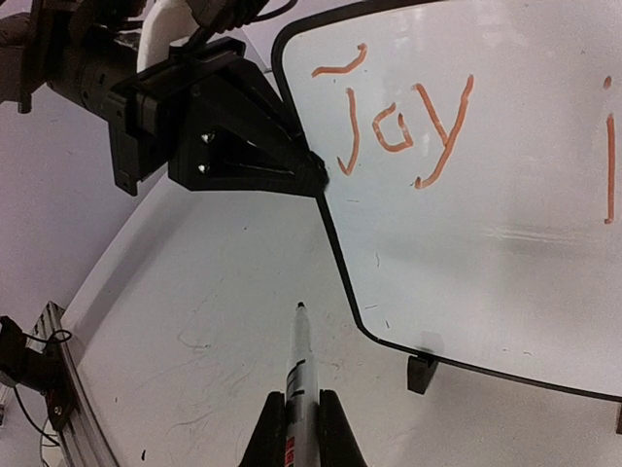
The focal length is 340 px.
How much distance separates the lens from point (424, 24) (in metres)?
0.091

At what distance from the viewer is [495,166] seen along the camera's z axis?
0.358 feet

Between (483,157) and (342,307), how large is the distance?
0.662 ft

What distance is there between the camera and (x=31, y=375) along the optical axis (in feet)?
1.189

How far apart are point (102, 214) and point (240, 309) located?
0.441 m

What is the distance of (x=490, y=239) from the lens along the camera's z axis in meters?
0.129

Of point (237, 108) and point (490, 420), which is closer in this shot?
point (237, 108)

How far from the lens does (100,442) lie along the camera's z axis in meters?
0.310

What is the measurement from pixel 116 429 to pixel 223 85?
0.401 meters

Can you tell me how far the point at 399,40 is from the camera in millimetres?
100

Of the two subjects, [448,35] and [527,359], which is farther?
[527,359]

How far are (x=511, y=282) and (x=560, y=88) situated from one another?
0.091m

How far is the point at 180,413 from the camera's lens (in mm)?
295

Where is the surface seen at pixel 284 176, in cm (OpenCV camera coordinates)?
(-1.0, -3.0, 16.8)

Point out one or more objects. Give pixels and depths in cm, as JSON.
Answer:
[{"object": "marker", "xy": [299, 365], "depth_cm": 10.4}]

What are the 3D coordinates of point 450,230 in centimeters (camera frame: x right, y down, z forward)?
(6.5, -0.3, 13.9)

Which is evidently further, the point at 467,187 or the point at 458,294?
the point at 458,294

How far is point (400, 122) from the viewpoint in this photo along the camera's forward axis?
0.121m
